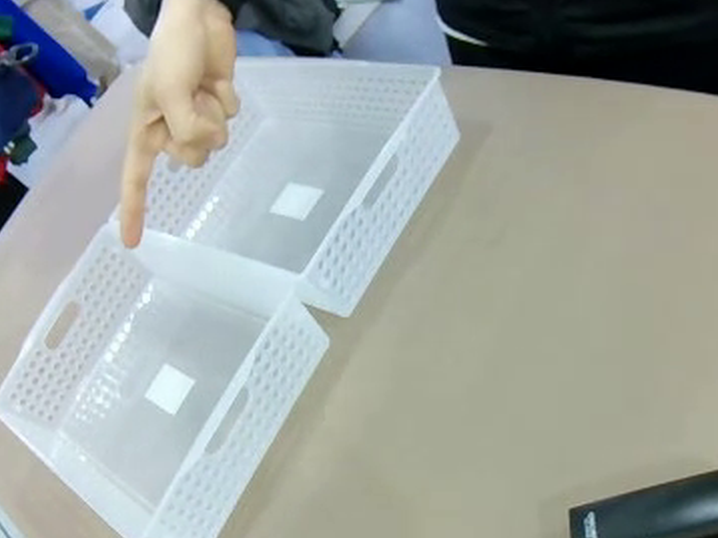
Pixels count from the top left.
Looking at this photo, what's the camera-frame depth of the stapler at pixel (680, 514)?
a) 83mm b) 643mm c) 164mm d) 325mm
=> d
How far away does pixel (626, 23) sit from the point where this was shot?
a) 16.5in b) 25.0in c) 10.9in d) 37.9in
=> b
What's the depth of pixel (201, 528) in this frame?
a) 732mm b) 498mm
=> b
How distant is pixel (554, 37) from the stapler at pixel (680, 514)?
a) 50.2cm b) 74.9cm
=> a
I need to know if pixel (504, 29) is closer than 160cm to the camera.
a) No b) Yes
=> b
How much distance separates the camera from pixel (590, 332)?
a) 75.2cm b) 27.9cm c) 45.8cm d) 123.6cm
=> c
